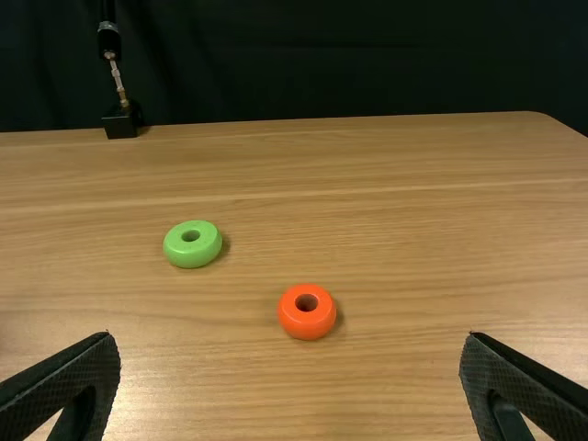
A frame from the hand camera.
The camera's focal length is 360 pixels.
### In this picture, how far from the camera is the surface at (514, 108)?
0.682 m.

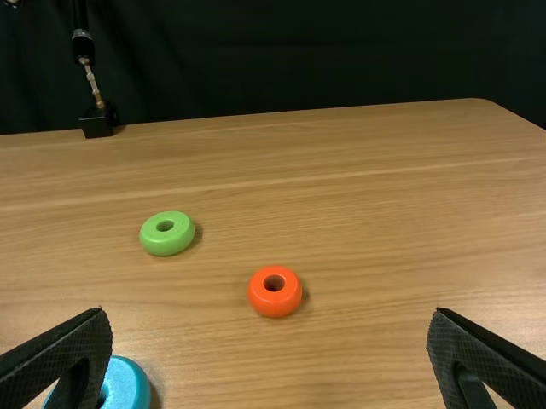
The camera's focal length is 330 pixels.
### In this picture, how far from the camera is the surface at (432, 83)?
0.678 m.

